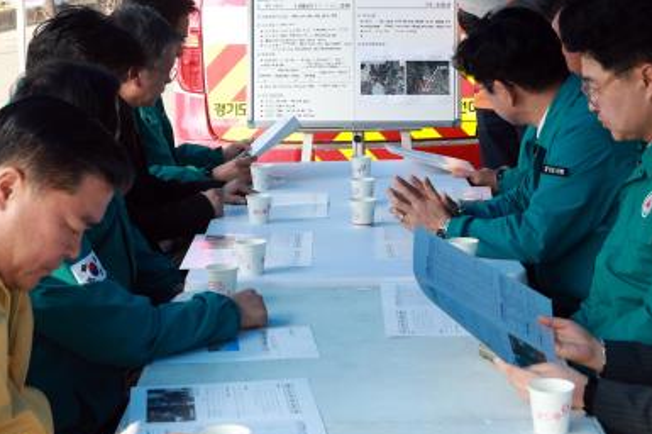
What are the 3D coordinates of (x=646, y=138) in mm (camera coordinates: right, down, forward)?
(859, -211, 3345)

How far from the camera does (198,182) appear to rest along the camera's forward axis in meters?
4.71

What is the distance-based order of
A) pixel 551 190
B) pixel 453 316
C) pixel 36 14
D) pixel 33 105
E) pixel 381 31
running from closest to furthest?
pixel 33 105 → pixel 453 316 → pixel 551 190 → pixel 381 31 → pixel 36 14

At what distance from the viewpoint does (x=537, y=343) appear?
2259 millimetres

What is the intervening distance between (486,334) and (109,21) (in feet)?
6.75

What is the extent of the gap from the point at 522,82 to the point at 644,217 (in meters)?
1.31

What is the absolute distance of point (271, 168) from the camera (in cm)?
527

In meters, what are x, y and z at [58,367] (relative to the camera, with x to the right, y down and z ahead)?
(-0.60, 0.34, 2.88)

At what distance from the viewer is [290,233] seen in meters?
4.05

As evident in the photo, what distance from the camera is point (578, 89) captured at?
4.04 metres

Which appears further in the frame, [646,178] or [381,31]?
[381,31]

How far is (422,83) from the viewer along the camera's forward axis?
20.2ft

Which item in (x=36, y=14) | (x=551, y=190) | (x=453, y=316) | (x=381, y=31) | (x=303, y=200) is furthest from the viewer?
(x=36, y=14)

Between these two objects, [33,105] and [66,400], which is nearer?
[33,105]

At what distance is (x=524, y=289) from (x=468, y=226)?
1647 mm

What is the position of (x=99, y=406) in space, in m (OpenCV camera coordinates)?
(-0.53, 0.44, 2.96)

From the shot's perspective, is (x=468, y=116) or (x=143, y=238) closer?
(x=143, y=238)

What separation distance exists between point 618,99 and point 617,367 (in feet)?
3.04

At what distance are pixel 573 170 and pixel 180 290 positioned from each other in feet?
4.03

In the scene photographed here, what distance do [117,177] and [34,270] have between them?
0.22m

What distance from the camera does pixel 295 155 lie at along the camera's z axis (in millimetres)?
6331

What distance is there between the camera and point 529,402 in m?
2.44

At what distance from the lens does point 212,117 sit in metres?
6.34
